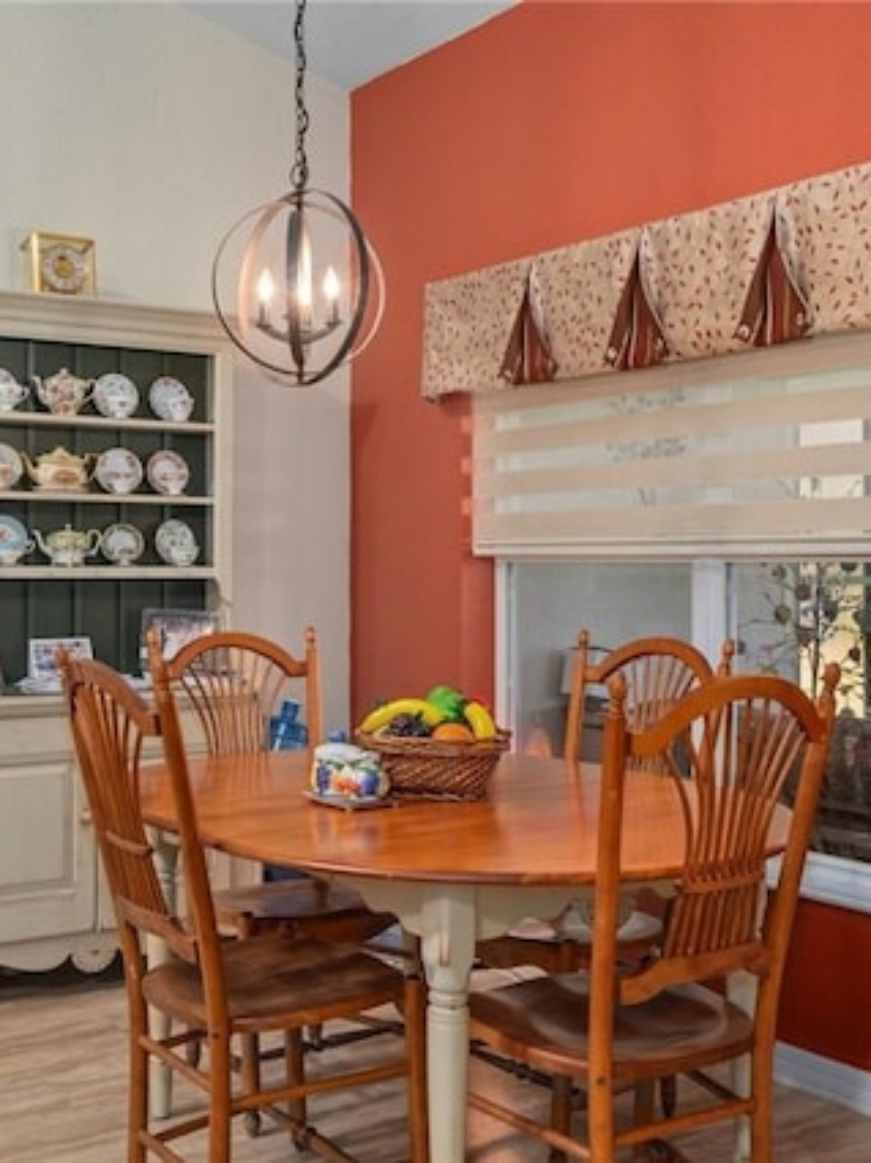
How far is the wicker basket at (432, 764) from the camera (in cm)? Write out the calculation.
Edge pixels: (355, 741), (508, 742)
True span ≈ 29.1 cm
Span in pixels = √((508 - 355)² + (742 - 741)²) = 153 px
Focal length ≈ 1390 px
Depth = focal length · true span / span in pixels = 1390 · 29.1 / 153 = 264.4 cm
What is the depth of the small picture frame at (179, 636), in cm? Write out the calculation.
Edge pixels: (141, 626), (218, 626)
True span ≈ 24.7 cm
Span in pixels = 218 - 141 = 77 px
Depth = focal length · true span / span in pixels = 1390 · 24.7 / 77 = 445.9 cm
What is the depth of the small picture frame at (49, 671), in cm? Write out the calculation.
Edge pixels: (27, 655), (93, 655)
True span ≈ 20.5 cm
Span in pixels = 93 - 27 = 66 px
Depth = focal length · true span / span in pixels = 1390 · 20.5 / 66 = 431.7 cm
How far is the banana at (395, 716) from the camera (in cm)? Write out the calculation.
Edge pixels: (358, 728), (444, 718)
True span ≈ 17.1 cm
Span in pixels = √((444 - 358)² + (728 - 718)²) = 87 px
Depth = focal length · true span / span in pixels = 1390 · 17.1 / 87 = 273.2 cm
